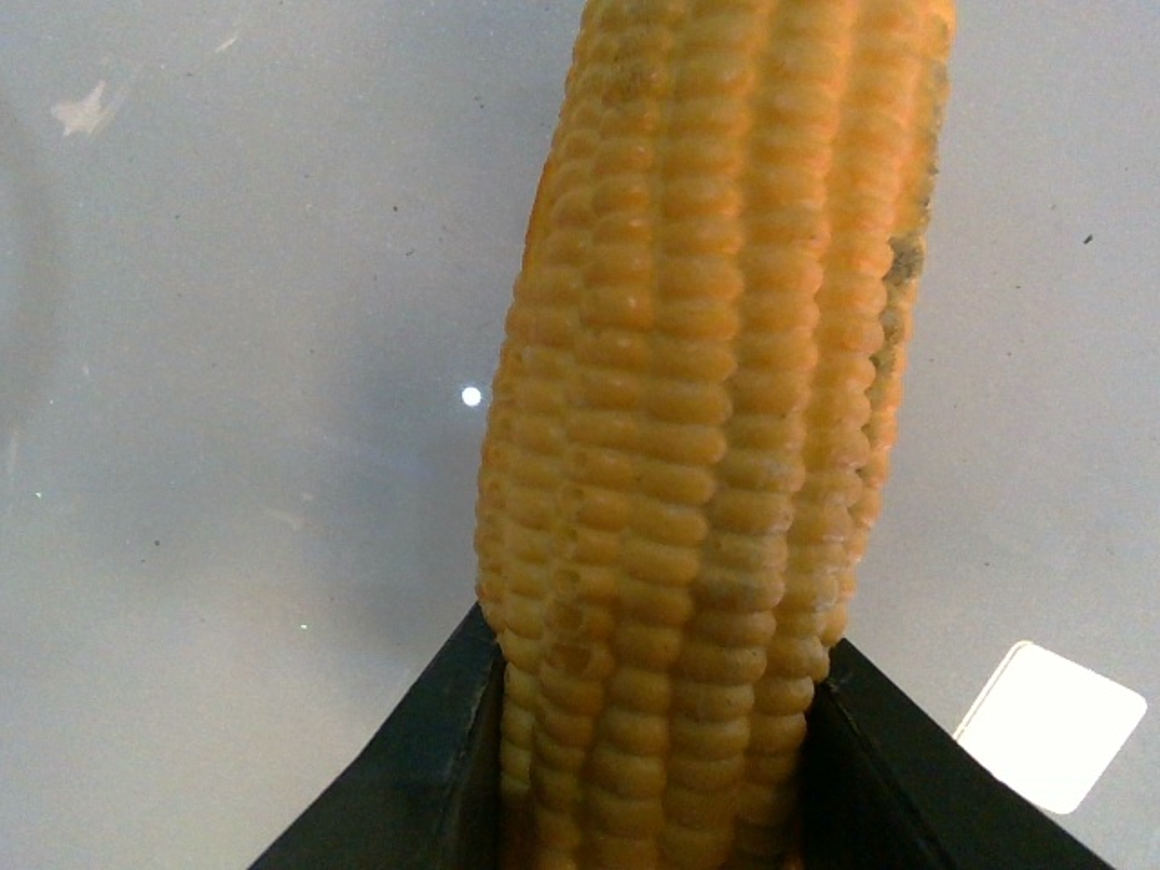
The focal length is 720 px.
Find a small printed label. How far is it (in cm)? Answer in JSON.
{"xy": [1048, 724], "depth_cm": 12.2}
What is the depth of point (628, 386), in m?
0.067
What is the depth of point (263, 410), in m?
0.121
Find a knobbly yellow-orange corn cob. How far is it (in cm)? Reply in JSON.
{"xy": [691, 425], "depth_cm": 6.6}
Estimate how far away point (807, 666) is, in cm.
7.0
